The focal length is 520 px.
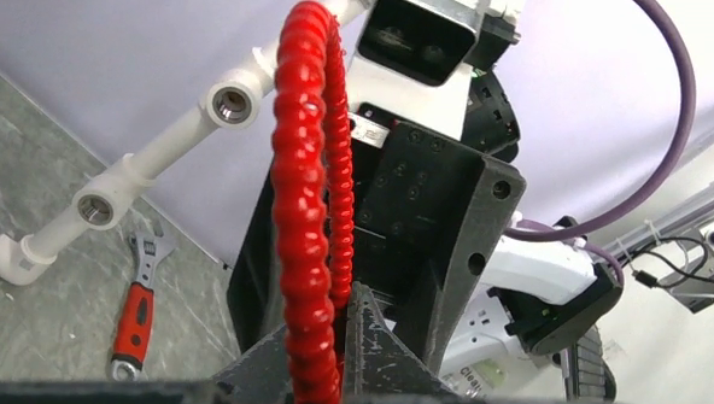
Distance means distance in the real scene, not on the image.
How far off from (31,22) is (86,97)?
106 mm

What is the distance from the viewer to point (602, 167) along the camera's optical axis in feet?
2.727

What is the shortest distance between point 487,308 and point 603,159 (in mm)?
418

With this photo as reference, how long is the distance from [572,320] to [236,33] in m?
0.530

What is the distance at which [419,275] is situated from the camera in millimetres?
237

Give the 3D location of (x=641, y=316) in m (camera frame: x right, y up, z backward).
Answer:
(0.662, -0.267, -1.182)

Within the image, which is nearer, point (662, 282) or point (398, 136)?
point (398, 136)

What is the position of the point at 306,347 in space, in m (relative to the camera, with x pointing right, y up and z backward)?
(-0.006, -0.019, -0.067)

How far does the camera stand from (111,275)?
23.73 inches

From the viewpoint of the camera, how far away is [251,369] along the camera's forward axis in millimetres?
83

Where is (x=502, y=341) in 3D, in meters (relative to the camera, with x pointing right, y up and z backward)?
(0.152, -0.146, -0.533)

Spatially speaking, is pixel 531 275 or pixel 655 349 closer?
pixel 531 275

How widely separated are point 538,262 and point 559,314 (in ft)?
0.328

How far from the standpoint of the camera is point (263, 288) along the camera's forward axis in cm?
21.3

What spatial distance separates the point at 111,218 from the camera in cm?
42.2

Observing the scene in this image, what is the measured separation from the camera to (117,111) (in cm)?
73.3

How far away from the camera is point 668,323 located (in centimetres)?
120.0

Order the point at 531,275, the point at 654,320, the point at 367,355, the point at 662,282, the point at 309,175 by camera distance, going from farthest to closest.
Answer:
the point at 654,320
the point at 662,282
the point at 531,275
the point at 367,355
the point at 309,175

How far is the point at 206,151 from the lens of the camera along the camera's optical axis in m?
0.761

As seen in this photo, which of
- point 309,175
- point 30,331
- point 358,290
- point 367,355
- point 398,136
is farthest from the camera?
point 30,331

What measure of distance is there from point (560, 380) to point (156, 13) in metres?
1.189

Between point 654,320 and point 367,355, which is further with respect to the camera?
point 654,320

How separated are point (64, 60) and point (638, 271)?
83.5cm
